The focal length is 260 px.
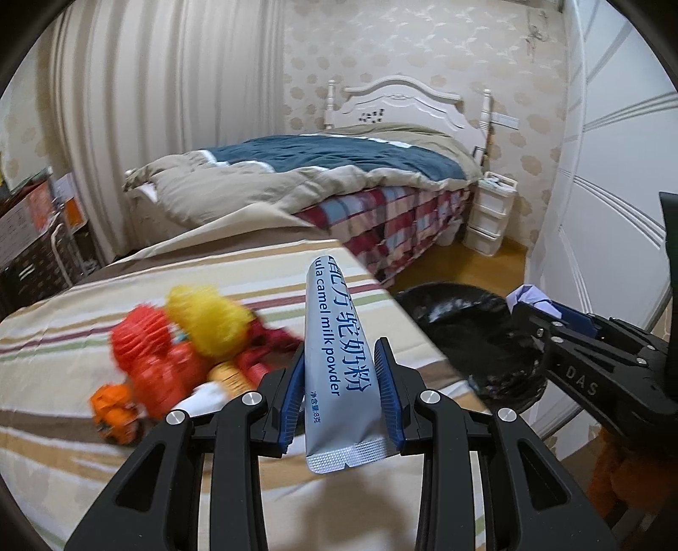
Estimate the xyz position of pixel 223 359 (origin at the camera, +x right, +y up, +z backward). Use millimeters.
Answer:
(-91, -58, -183)

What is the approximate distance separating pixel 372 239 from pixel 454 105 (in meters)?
1.72

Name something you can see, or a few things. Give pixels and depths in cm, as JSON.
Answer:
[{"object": "silver-blue camel milk powder sachet", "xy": [339, 364], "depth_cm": 9.7}]

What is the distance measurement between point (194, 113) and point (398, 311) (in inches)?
82.31

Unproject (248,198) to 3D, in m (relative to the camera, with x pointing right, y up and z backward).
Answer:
(-0.172, 0.162, -0.446)

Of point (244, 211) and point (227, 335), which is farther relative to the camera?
point (244, 211)

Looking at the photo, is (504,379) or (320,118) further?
(320,118)

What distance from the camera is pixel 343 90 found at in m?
2.05

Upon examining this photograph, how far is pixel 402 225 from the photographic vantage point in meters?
0.90

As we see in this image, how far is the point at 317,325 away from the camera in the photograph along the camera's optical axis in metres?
0.10

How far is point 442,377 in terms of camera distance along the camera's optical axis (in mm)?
197

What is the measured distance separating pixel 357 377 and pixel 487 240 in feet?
6.26

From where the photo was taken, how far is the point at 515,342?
36.3 centimetres

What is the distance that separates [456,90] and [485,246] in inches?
50.79

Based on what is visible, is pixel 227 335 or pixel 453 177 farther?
pixel 453 177

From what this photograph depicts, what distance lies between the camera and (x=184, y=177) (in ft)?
1.92

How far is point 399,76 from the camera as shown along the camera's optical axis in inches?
64.84

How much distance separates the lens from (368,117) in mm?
2037
